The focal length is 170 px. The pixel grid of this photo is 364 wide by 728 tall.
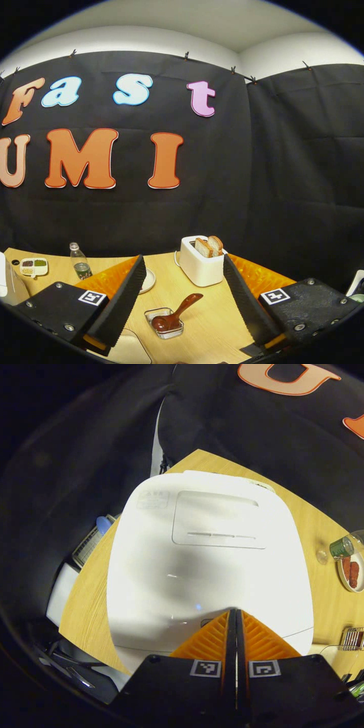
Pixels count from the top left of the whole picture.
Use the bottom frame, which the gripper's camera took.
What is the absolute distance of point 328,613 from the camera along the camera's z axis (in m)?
0.306

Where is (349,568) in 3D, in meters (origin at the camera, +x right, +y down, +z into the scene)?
(0.564, 0.092, 0.344)

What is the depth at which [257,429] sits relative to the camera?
435mm

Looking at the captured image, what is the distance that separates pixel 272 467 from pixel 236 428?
252 millimetres

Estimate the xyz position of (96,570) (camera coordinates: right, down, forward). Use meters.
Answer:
(-0.221, 0.064, 0.373)

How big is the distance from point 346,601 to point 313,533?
0.320m

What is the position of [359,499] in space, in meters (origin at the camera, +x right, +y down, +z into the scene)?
(0.641, -0.223, 0.321)

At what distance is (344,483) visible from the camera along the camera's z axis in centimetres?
33.5

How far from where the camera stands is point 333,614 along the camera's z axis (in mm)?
303

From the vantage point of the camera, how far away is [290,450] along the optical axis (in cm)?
41.7

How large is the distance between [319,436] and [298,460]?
151 mm

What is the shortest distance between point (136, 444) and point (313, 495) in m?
0.938

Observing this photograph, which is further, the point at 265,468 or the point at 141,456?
the point at 141,456

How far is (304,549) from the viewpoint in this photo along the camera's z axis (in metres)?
0.409

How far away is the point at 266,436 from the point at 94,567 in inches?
29.31

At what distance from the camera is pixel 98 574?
1.205 ft

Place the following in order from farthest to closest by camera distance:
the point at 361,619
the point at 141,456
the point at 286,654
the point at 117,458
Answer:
the point at 141,456 > the point at 117,458 > the point at 361,619 > the point at 286,654

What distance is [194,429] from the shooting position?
0.628m

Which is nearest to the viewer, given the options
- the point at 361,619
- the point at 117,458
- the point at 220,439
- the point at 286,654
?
the point at 286,654

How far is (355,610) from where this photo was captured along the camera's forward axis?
0.966 feet

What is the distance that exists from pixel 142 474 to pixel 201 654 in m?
1.233

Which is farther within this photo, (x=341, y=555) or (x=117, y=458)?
(x=117, y=458)

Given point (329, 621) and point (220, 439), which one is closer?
point (329, 621)
